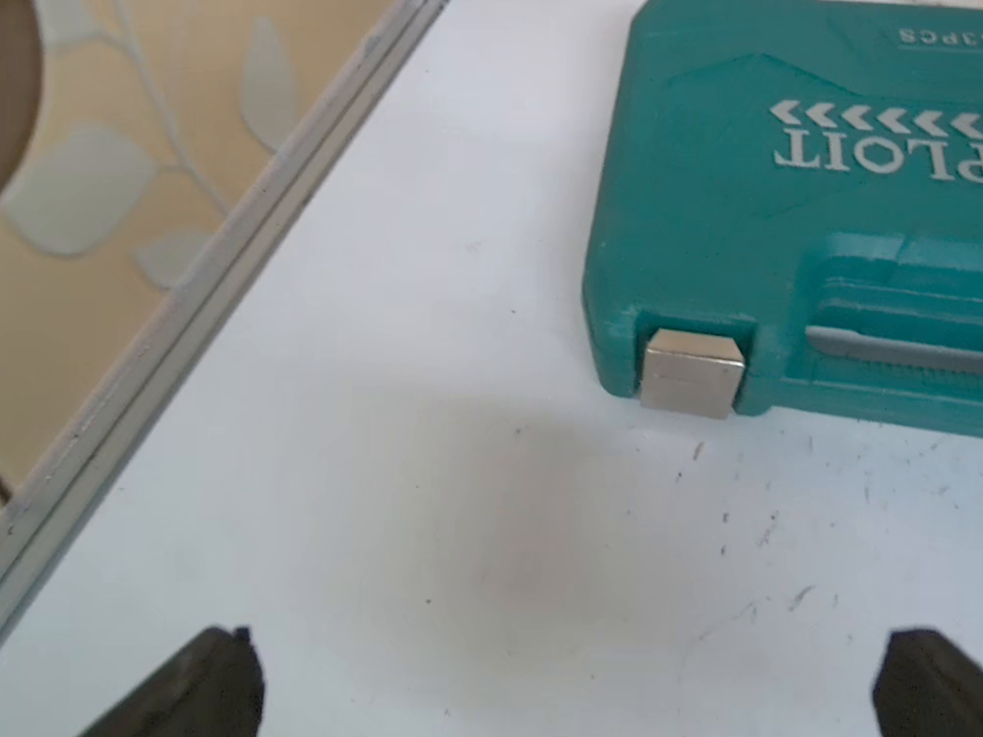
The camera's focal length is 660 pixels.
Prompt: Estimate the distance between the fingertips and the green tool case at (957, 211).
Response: 20.3 centimeters from the fingertips.

